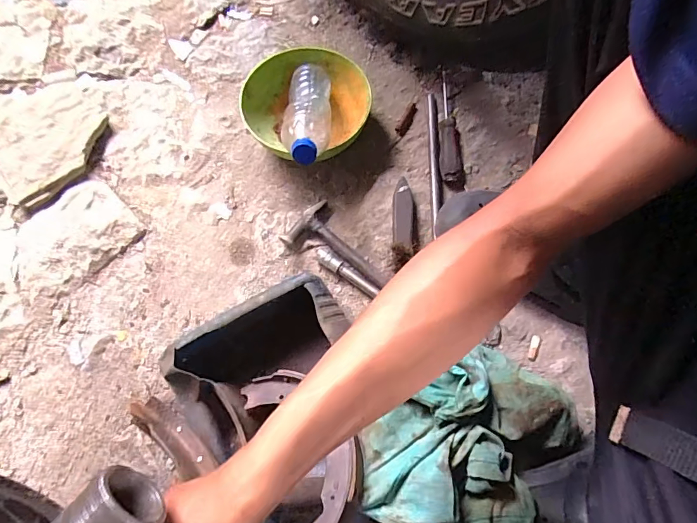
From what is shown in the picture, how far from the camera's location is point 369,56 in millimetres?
706

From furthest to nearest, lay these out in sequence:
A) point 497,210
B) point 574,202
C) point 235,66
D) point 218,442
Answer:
point 235,66, point 218,442, point 497,210, point 574,202

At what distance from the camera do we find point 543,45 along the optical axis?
50.4 centimetres

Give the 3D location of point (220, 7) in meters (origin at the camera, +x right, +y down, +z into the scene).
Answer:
(-0.220, -0.438, 0.716)

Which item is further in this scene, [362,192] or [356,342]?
[362,192]

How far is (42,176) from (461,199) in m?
0.620

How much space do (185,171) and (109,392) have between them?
0.348 metres

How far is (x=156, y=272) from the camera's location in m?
0.630

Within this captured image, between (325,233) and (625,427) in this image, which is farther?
(325,233)

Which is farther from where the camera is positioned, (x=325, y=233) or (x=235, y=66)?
(x=235, y=66)

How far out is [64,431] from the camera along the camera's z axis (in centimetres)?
57.0

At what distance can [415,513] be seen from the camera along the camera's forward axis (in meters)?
0.442

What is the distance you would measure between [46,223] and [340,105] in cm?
48.2

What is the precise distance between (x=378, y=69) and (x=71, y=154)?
506 millimetres

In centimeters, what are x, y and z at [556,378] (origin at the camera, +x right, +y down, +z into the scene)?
(28.9, 16.2, 57.2)

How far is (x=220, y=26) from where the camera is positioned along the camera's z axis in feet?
2.352

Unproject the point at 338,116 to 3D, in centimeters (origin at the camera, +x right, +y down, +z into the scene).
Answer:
(-1.6, -23.6, 67.3)

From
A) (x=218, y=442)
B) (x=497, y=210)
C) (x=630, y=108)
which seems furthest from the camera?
(x=218, y=442)

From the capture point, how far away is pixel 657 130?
20.6cm

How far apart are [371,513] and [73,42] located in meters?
0.859

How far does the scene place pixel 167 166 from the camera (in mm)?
666

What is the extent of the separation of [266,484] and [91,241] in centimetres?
53.6

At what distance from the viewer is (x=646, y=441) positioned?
1.095 feet
